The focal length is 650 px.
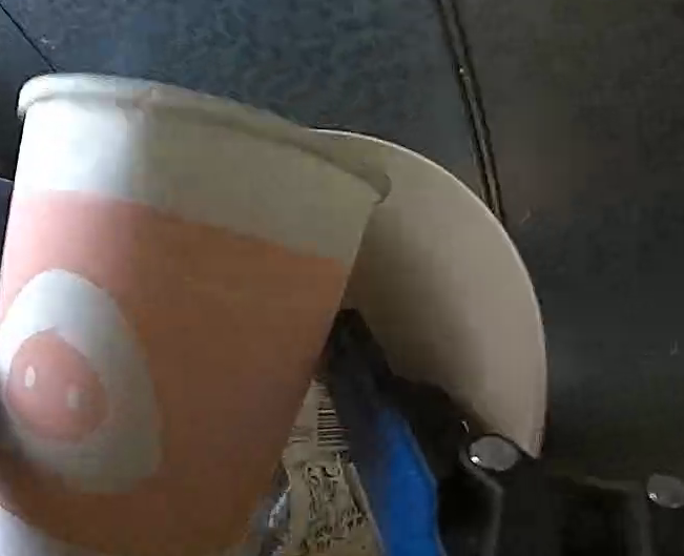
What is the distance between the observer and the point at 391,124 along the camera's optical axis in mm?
319

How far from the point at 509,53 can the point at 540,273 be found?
6.13 inches

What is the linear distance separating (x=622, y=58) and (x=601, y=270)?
14.1cm

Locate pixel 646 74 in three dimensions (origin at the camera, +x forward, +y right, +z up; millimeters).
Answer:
(211, 116, 66)

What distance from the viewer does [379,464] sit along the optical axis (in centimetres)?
9.6

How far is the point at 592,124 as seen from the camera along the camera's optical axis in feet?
0.810

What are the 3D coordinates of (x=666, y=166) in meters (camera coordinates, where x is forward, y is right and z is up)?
(0.242, 0.138, 0.038)

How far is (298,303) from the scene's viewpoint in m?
0.101

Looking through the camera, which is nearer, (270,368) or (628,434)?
(270,368)

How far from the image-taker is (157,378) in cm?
9.2

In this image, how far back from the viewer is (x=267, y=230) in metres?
0.094

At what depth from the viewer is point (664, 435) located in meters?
0.454

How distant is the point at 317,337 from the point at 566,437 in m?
0.523

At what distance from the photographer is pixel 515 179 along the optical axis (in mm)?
304

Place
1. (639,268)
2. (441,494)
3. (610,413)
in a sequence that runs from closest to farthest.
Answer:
1. (441,494)
2. (639,268)
3. (610,413)

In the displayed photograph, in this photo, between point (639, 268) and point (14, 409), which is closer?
point (14, 409)

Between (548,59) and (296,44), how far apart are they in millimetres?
129

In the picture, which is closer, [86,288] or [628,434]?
[86,288]

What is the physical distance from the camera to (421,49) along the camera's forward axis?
0.863 ft

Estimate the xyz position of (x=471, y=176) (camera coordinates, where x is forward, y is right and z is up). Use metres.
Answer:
(0.320, 0.066, 0.049)

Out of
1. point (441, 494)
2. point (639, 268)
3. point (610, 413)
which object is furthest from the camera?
point (610, 413)

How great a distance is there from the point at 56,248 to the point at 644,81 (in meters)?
0.211
